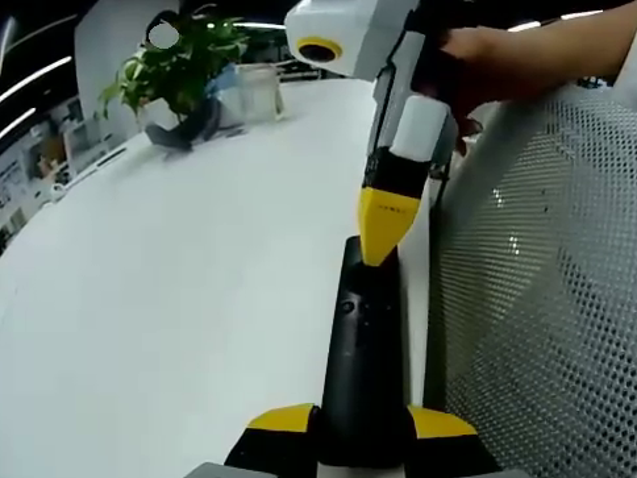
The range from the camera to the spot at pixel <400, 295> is 16.6 cm.
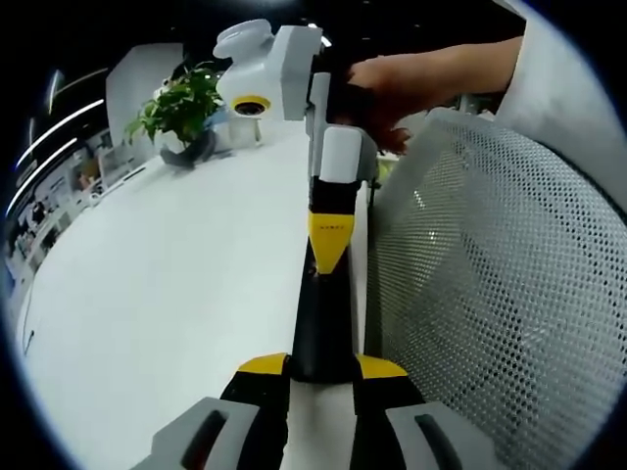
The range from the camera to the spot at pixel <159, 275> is 17.3 cm.
